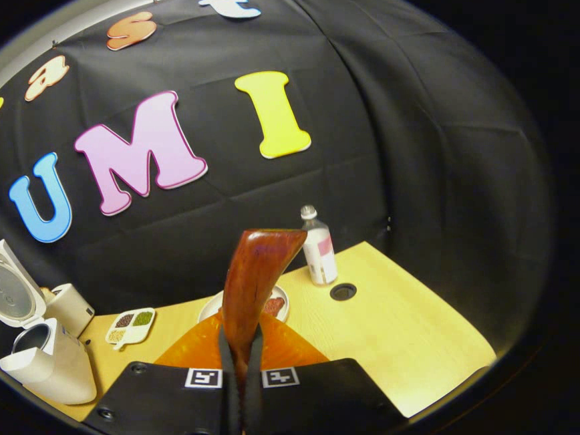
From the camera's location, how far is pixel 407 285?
1.200ft

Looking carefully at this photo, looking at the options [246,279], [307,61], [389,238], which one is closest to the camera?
[246,279]

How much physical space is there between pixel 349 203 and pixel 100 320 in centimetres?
96.3

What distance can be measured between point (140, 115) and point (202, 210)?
37.1cm

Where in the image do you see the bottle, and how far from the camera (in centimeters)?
(318, 246), 40.7 centimeters

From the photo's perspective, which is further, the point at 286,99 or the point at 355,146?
the point at 355,146

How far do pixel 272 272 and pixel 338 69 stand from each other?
80.9cm

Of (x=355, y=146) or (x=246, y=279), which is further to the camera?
(x=355, y=146)

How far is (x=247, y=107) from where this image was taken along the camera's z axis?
0.521 metres

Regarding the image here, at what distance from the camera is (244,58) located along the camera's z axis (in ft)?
1.544

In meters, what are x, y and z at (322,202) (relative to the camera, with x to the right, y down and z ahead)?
(0.104, -0.054, 0.671)

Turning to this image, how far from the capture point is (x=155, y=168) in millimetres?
484

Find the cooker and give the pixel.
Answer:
[46, 359]

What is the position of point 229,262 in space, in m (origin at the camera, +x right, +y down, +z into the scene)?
(-0.182, 0.160, 0.627)

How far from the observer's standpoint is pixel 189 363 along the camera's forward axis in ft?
0.214

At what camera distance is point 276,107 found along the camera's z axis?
0.547m

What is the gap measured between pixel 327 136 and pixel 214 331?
65.3cm

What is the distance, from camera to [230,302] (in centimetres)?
9.5

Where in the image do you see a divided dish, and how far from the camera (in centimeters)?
(131, 326), 38.2 centimeters

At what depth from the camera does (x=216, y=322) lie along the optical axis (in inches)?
4.34
